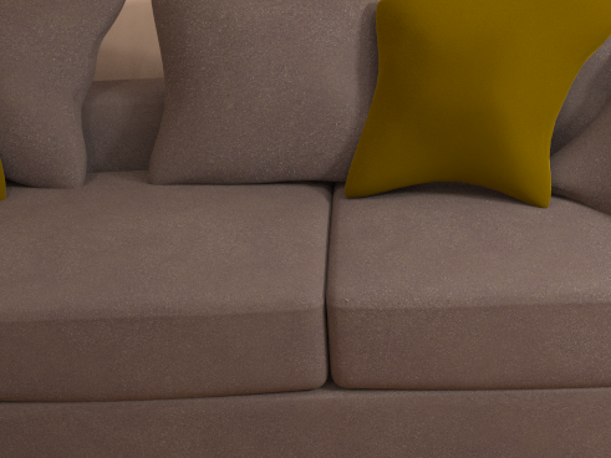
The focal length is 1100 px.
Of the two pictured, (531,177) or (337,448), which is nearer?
(337,448)

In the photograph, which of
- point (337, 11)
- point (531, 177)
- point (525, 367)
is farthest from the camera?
point (337, 11)

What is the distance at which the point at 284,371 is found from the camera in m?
2.41

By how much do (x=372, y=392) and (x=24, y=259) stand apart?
2.85ft

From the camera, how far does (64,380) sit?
2.44 m

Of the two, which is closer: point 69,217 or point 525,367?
point 525,367

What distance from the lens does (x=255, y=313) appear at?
2.36 meters

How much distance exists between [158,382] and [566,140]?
1220 mm

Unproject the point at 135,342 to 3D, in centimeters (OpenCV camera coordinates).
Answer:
(-37, 25, 240)

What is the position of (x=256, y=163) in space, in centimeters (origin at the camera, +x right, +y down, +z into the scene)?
(-13, -18, 299)

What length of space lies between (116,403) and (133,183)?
2.75ft

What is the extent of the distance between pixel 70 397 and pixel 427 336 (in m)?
0.81

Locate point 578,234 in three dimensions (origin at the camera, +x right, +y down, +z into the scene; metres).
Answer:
(0.62, 0.01, 2.51)

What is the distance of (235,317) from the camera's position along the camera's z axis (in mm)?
2367

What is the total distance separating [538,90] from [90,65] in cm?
130

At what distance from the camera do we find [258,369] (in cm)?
241

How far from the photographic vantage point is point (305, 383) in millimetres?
2425

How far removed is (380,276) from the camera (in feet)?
7.87

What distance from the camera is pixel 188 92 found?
304 centimetres

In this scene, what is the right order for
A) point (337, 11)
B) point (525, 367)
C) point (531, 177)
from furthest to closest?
point (337, 11) → point (531, 177) → point (525, 367)

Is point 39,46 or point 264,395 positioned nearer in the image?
point 264,395

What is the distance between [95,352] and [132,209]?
0.53 metres

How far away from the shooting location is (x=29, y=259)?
8.42 feet
